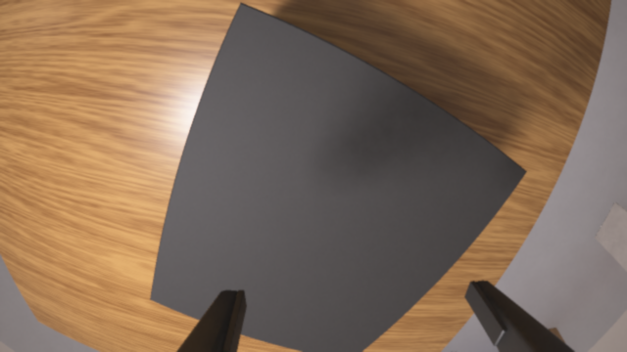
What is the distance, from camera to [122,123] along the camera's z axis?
8.54 inches

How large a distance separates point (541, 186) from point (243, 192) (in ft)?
0.974

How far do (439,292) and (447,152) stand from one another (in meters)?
0.245

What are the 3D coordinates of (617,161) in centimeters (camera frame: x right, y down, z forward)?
(173.5, -8.1, 104.9)

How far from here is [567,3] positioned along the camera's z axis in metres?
0.167

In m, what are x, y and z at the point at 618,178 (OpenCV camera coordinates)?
(1.827, 0.015, 1.098)

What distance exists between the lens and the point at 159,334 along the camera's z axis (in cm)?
35.6

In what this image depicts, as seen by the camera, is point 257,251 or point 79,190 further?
point 79,190

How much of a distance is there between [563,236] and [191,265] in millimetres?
1893

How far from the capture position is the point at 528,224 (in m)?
0.273

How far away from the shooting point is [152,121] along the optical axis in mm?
217

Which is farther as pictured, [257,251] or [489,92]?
[489,92]

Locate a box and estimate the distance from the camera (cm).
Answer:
[319, 192], 15.0 cm

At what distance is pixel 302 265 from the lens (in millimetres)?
172

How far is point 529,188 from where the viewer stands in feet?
0.826

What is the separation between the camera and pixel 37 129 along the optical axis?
0.213 m

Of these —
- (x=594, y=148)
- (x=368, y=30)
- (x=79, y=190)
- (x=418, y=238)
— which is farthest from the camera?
(x=594, y=148)

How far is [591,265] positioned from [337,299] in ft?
7.992
